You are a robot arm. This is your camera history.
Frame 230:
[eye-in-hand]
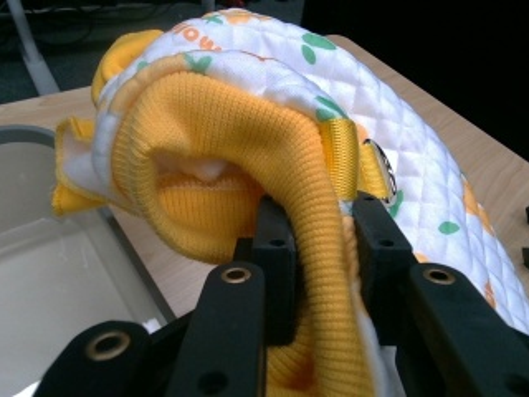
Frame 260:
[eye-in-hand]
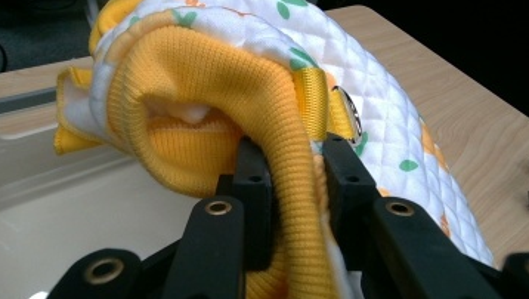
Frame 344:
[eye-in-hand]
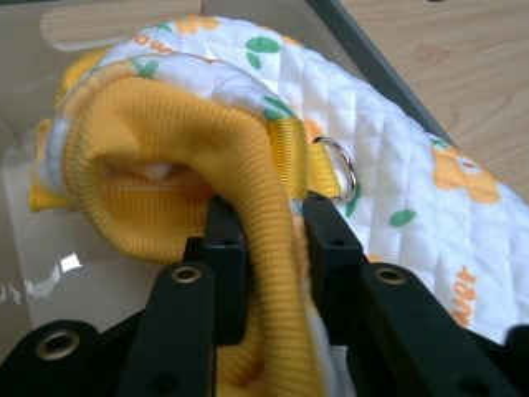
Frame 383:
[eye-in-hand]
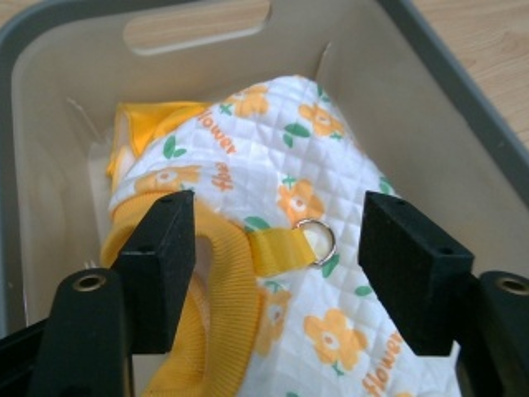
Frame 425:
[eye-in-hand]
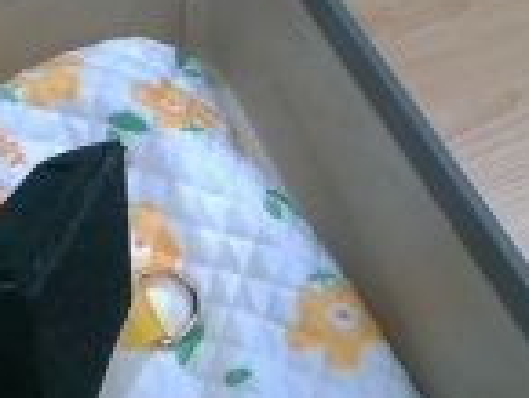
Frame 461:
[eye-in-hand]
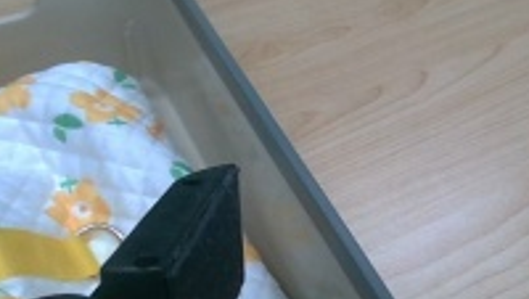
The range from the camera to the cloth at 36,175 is 26 cm.
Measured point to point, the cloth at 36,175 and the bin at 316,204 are 14 cm apart.
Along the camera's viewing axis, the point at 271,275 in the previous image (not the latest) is 24 cm out.
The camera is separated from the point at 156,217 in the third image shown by 10 cm.
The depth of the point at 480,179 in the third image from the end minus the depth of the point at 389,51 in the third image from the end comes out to -3 cm.
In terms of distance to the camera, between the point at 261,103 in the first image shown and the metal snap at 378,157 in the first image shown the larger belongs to the metal snap at 378,157 in the first image shown.
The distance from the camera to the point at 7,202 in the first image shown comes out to 26 cm.
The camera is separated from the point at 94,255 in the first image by 27 cm.
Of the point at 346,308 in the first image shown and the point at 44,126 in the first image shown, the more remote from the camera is the point at 44,126 in the first image shown.
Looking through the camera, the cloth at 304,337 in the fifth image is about 23 cm away.
